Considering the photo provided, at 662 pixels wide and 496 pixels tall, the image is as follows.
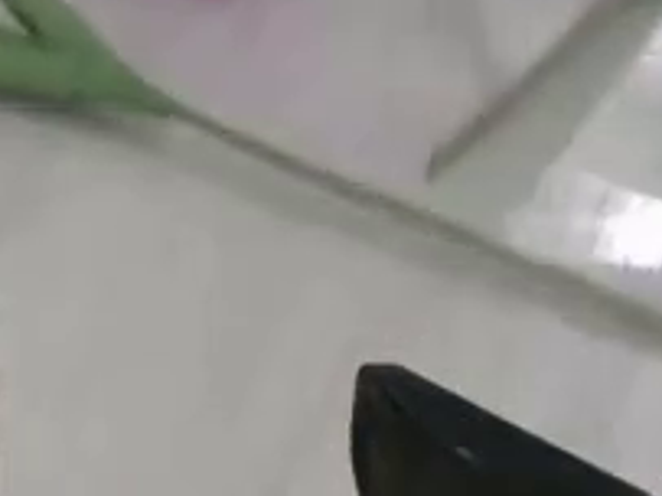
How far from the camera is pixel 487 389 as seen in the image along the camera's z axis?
302mm

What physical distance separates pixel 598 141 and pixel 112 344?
8.49 inches

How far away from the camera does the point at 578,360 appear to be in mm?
324

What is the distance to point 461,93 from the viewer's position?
39.4cm

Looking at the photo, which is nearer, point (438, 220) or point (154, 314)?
point (154, 314)

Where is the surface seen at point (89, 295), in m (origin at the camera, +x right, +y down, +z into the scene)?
(-0.062, 0.012, 0.266)

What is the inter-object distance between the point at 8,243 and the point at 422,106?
0.550 feet

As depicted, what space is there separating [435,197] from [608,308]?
0.197 ft

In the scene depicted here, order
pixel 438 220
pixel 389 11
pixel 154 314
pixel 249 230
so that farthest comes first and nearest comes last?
1. pixel 389 11
2. pixel 438 220
3. pixel 249 230
4. pixel 154 314

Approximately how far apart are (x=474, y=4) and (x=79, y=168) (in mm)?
207

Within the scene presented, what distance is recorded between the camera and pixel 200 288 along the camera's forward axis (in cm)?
28.4

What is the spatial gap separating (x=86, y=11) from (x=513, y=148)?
0.153m

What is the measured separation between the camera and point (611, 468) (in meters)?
0.301

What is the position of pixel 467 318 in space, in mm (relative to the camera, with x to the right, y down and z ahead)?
(37, 20, 318)

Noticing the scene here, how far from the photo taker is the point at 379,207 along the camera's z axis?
334mm

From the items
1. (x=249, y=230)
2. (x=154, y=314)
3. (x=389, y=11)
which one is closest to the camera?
(x=154, y=314)

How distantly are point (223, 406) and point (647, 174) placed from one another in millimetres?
206

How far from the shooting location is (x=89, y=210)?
11.22 inches

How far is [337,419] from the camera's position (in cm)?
27.3

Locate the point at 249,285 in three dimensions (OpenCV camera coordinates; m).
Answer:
(-0.023, 0.010, 0.291)

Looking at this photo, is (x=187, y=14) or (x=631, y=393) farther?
(x=187, y=14)

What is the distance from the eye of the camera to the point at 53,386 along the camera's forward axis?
0.244 metres
